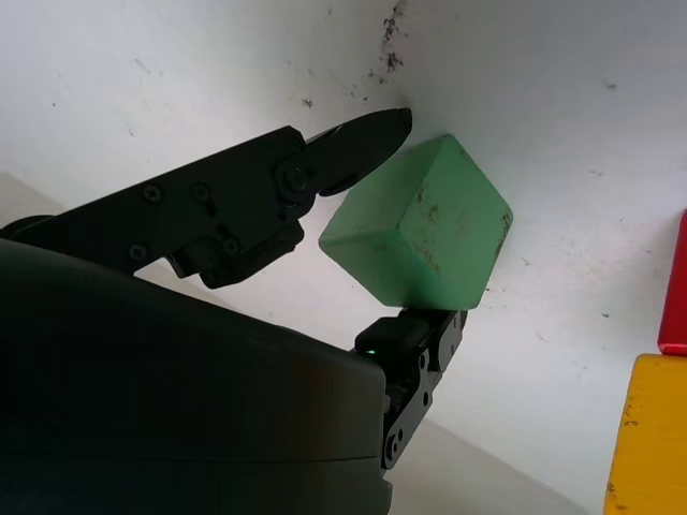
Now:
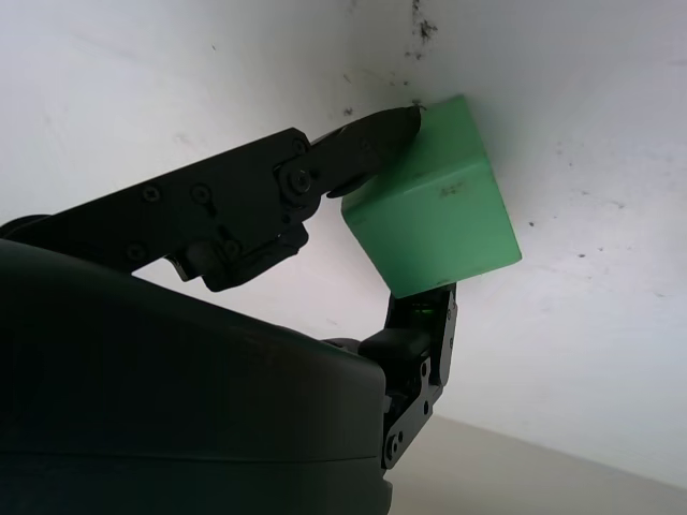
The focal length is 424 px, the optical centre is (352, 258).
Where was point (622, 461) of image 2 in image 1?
[489, 444]
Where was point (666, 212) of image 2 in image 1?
[562, 280]
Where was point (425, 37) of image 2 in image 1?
[391, 67]
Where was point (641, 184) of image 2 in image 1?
[548, 252]
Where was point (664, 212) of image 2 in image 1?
[562, 280]
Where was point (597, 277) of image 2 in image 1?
[498, 308]
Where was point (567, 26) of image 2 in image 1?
[515, 108]
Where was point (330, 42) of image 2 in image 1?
[300, 36]
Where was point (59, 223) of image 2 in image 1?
on the gripper
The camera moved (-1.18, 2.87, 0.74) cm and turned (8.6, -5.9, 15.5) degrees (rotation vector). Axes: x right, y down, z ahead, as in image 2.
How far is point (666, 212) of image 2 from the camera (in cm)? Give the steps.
In image 1: (562, 280)
Lens distortion: small
Without the rotation = (562, 280) rotated by (-8.6, 5.9, -15.5) degrees = (628, 280)
Shift in y = 280 - 212 = 68 px
Pixels from centre = 280 - 258 = 22 px
Depth = (focal length * move down - pixels from centre * move ahead) / shift = (424 * 2.87 - 22 * 0.74) / 68 = (1216.88 - 16.28) / 68 = 1200.6 / 68 = 17.7 cm
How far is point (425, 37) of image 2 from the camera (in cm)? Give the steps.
In image 1: (391, 67)
Lens distortion: small
Without the rotation = (391, 67) rotated by (-8.6, 5.9, -15.5) degrees = (390, 128)
Shift in y = 128 - 37 = 91 px
Pixels from centre = 128 - 258 = -130 px
Depth = (focal length * move down - pixels from centre * move ahead) / shift = (424 * 2.87 - (-130) * 0.74) / 91 = (1216.88 - (-96.2)) / 91 = 1313.08 / 91 = 14.4 cm
